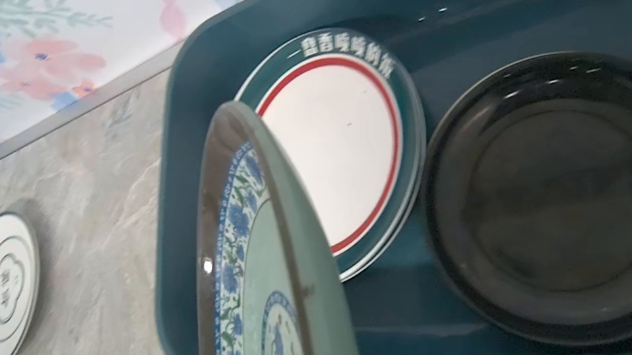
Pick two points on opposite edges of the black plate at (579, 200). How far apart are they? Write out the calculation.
Physical span ~ 14.8 cm
Edges: (555, 53), (601, 344)
Apparent span = sqrt((601 - 555)**2 + (344 - 53)**2) = 295 px
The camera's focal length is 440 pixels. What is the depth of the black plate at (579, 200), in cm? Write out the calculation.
Depth = focal length * physical span / apparent span = 440 * 14.8 / 295 = 22.1 cm
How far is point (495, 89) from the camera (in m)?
0.270
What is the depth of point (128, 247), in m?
0.453
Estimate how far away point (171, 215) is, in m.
0.331
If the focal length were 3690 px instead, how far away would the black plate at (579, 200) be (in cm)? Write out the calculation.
Depth = focal length * physical span / apparent span = 3690 * 14.8 / 295 = 185.1 cm
